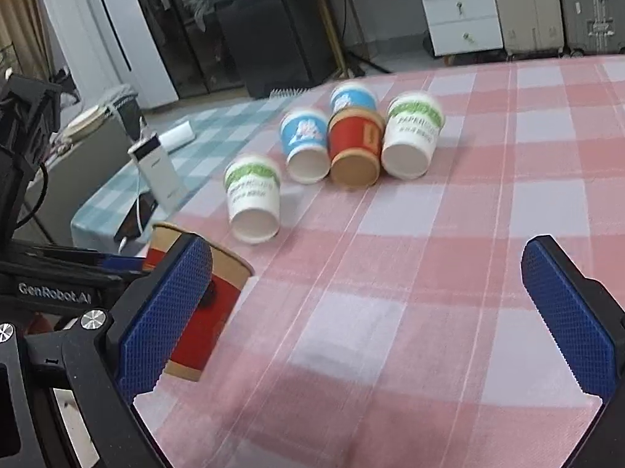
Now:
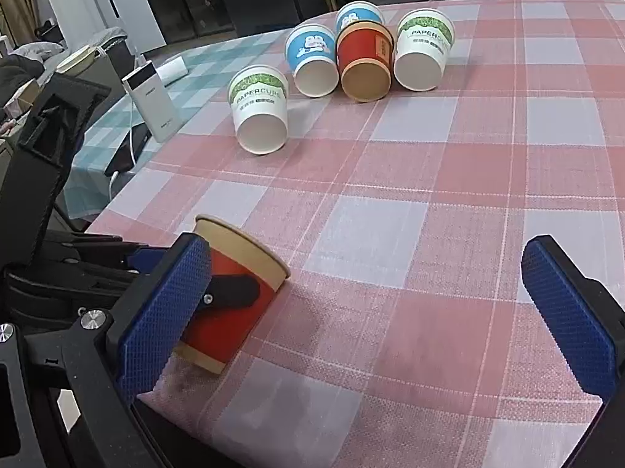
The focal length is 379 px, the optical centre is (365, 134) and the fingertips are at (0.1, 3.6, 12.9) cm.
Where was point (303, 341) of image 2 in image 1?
[282, 426]
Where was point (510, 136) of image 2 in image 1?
[492, 229]
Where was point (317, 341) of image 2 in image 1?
[295, 427]
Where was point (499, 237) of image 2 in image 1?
[471, 338]
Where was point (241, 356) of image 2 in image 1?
[229, 437]
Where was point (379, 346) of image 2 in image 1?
[350, 437]
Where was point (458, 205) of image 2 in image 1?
[434, 304]
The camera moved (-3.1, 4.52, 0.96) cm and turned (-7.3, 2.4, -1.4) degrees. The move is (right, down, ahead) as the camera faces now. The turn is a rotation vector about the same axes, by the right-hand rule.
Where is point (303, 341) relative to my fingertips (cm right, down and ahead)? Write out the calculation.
In image 1: (282, 426)
Lens distortion: too large to triangulate
Estimated depth ≈ 21.6 cm
Right of the camera ≈ -4.0 cm
Down from the camera ≈ 13.3 cm
From the fingertips = (right, down, depth) - fingertips = (-4.0, 13.3, 21.6) - (0.1, 3.6, 12.9) = (-4.1, 9.7, 8.7) cm
Would the fingertips close on that exact spot? no
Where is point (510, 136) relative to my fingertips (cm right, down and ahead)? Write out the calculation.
In image 1: (492, 229)
Lens distortion: too large to triangulate
Estimated depth ≈ 32.7 cm
Right of the camera ≈ 13.1 cm
Down from the camera ≈ 0.2 cm
From the fingertips = (right, down, depth) - fingertips = (13.1, 0.2, 32.7) - (0.1, 3.6, 12.9) = (13.0, -3.4, 19.8) cm
Would the fingertips close on that exact spot? no
